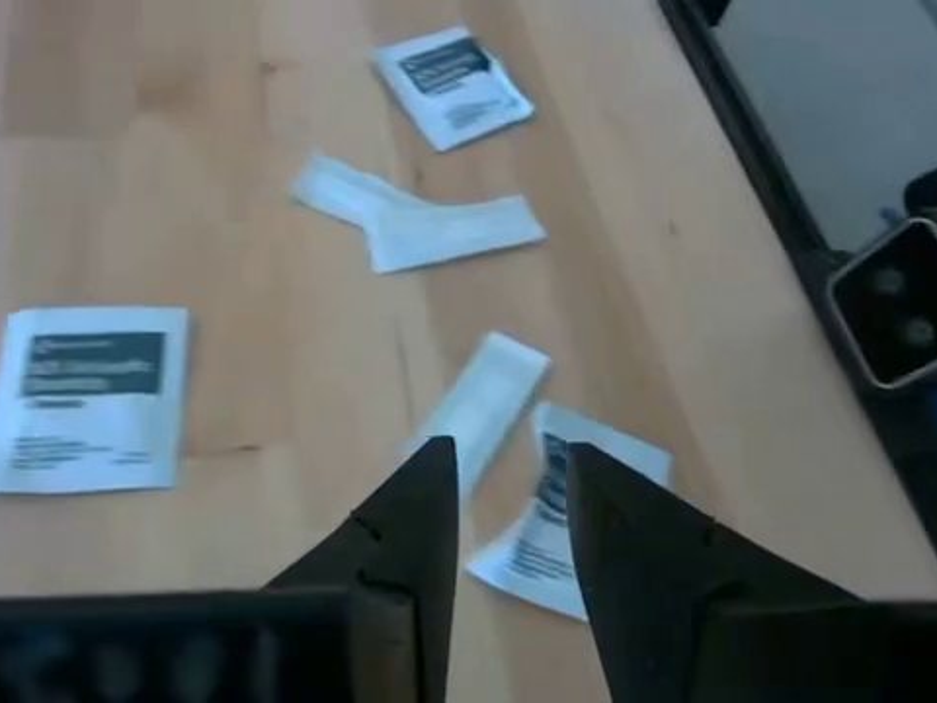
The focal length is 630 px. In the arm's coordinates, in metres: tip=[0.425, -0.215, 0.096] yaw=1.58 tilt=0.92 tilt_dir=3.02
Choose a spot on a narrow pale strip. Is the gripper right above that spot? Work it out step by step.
Narrow pale strip: at (483, 399)
Spot straight below the gripper: (454, 569)
Error right in the image ≈ 0.007 m
Error up in the image ≈ 0.050 m
Image right, in the arm's axes = (cos(yaw), sin(yaw)) = (cos(1.58), sin(1.58)) = (-0.009, 1.000)
Image up, in the arm's axes = (-sin(yaw), cos(yaw)) = (-1.000, -0.009)
Move = error right × image right + error up × image up = 0.007 × (-0.009, 1.000) + 0.050 × (-1.000, -0.009) = (-0.050, 0.007) m
Target = tip + move = (0.425, -0.215) + (-0.050, 0.007) = (0.375, -0.208) m
Length of the move = √((-0.050)² + 0.007²) = 0.050 m
Lined up (within 0.02 m)? 0.050 ≥ 0.02, so no
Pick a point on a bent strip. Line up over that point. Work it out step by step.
Bent strip: at (414, 215)
Spot straight below the gripper: (454, 569)
Error right in the image ≈ -0.018 m
Error up in the image ≈ 0.117 m
Image right, in the arm's axes = (cos(yaw), sin(yaw)) = (cos(1.58), sin(1.58)) = (-0.009, 1.000)
Image up, in the arm's axes = (-sin(yaw), cos(yaw)) = (-1.000, -0.009)
Move = error right × image right + error up × image up = -0.018 × (-0.009, 1.000) + 0.117 × (-1.000, -0.009) = (-0.117, -0.019) m
Target = tip + move = (0.425, -0.215) + (-0.117, -0.019) = (0.308, -0.234) m
Length of the move = √((-0.117)² + (-0.019)²) = 0.119 m
Lined up before moving (within 0.02 m)? 0.119 ≥ 0.02, so no
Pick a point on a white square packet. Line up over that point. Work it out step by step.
White square packet: at (533, 553)
Spot straight below the gripper: (454, 569)
Error right in the image ≈ 0.021 m
Error up in the image ≈ 0.005 m
Image right, in the arm's axes = (cos(yaw), sin(yaw)) = (cos(1.58), sin(1.58)) = (-0.009, 1.000)
Image up, in the arm's axes = (-sin(yaw), cos(yaw)) = (-1.000, -0.009)
Move = error right × image right + error up × image up = 0.021 × (-0.009, 1.000) + 0.005 × (-1.000, -0.009) = (-0.005, 0.021) m
Target = tip + move = (0.425, -0.215) + (-0.005, 0.021) = (0.420, -0.194) m
Length of the move = √((-0.005)² + 0.021²) = 0.022 m
Lined up before moving (within 0.02 m)? 0.022 ≥ 0.02, so no
